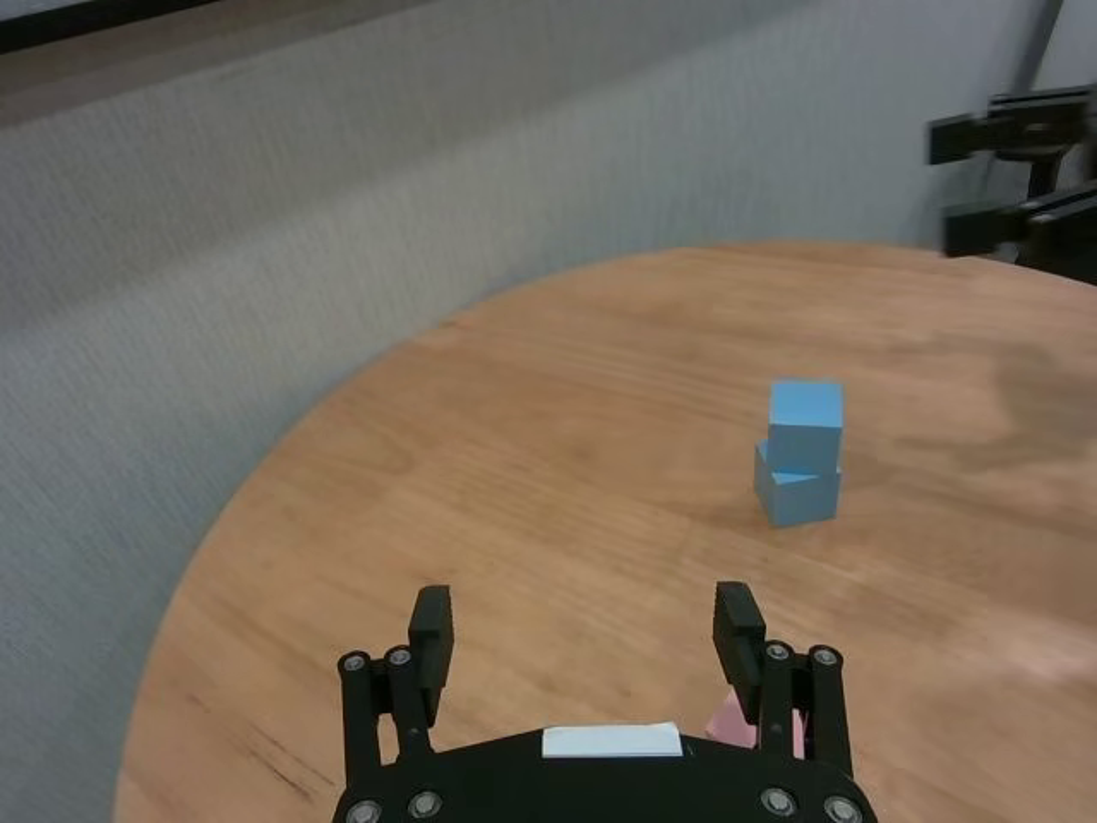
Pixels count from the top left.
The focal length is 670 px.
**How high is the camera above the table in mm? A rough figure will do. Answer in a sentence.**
The lens's height over the table is 257mm.

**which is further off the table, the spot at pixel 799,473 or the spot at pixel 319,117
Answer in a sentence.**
The one that's higher is the spot at pixel 319,117.

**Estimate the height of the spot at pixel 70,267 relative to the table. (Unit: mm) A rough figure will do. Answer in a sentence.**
The spot at pixel 70,267 is 141mm above the table.

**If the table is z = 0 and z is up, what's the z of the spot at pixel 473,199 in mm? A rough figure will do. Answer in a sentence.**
Relative to the table, the height of the spot at pixel 473,199 is 77mm.

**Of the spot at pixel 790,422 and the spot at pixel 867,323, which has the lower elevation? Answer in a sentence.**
Of the spot at pixel 790,422 and the spot at pixel 867,323, the spot at pixel 867,323 is lower.

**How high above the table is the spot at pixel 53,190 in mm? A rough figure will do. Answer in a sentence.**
Relative to the table, the height of the spot at pixel 53,190 is 178mm.

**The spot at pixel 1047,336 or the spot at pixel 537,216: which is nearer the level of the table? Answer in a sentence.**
Of the spot at pixel 1047,336 and the spot at pixel 537,216, the spot at pixel 1047,336 is lower.

